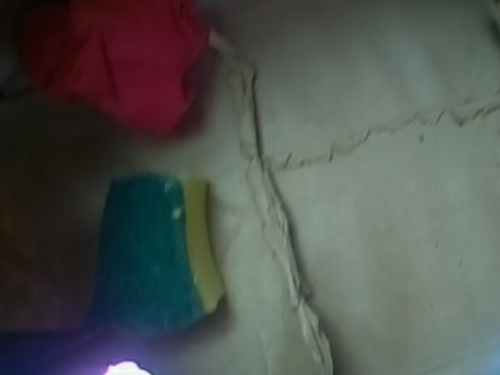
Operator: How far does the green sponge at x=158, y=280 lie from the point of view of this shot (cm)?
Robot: 14.9 cm.
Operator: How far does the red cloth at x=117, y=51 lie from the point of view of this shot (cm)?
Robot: 13.8 cm.
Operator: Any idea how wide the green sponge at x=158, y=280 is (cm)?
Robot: 3.8 cm.
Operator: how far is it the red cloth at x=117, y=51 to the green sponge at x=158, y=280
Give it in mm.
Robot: 71 mm.
